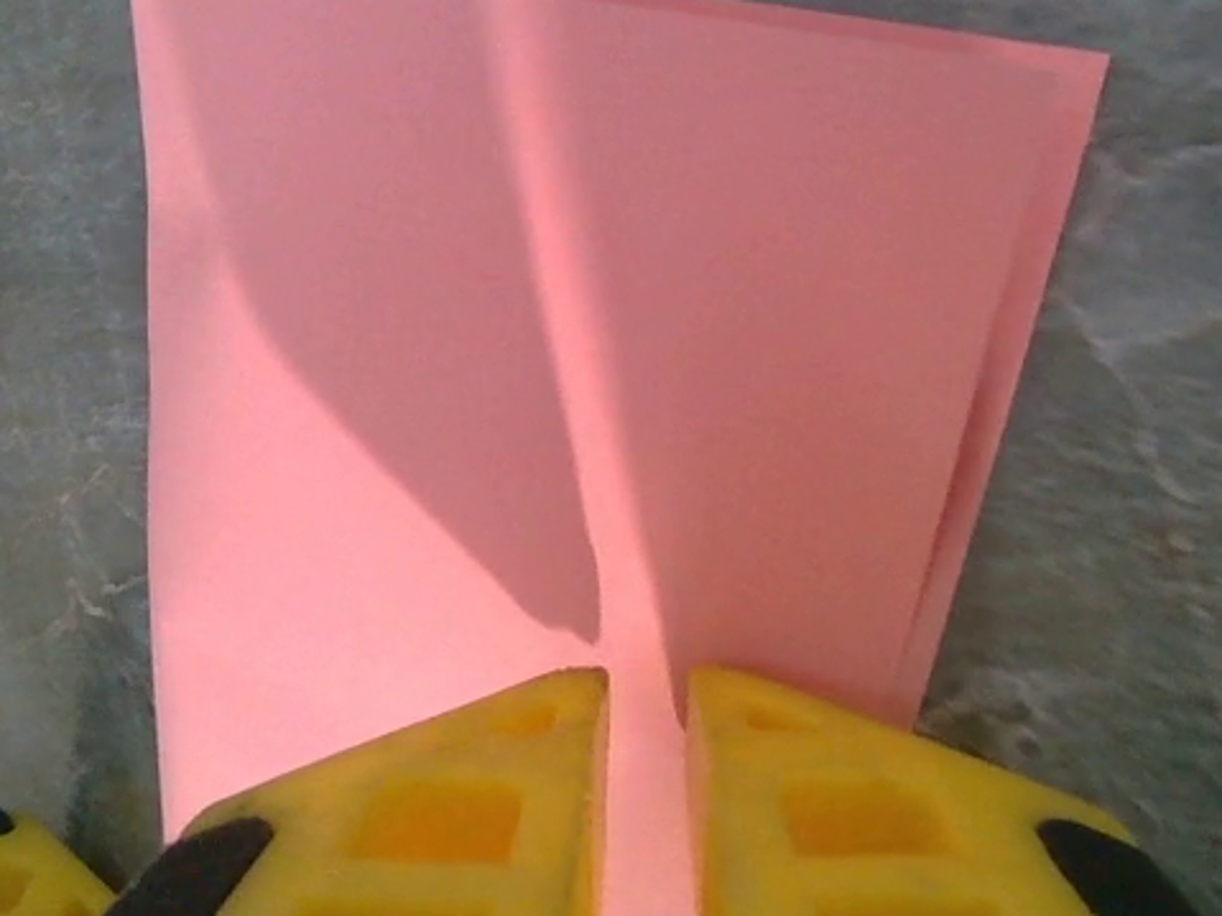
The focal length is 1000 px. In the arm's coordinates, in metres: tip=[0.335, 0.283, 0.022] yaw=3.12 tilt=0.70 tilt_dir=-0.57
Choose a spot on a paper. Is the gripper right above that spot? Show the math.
Paper: at (593, 312)
Going straight down, the gripper lands at: (654, 716)
Gap right in the picture ≈ -0.004 m
Gap up in the picture ≈ 0.038 m
Picture right, in the arm's axes = (cos(yaw), sin(yaw)) = (cos(3.12), sin(3.12)) = (-1.000, 0.022)
Picture up, in the arm's axes = (-sin(yaw), cos(yaw)) = (-0.022, -1.000)
Move = gap right × picture right + gap up × picture up = -0.004 × (-1.000, 0.022) + 0.038 × (-0.022, -1.000) = (0.003, -0.038) m
Target = tip + move = (0.335, 0.283) + (0.003, -0.038) = (0.338, 0.245) m
Length of the move = √(0.003² + (-0.038)²) = 0.038 m
Lined up (within 0.02 m)? 0.038 ≥ 0.02, so no
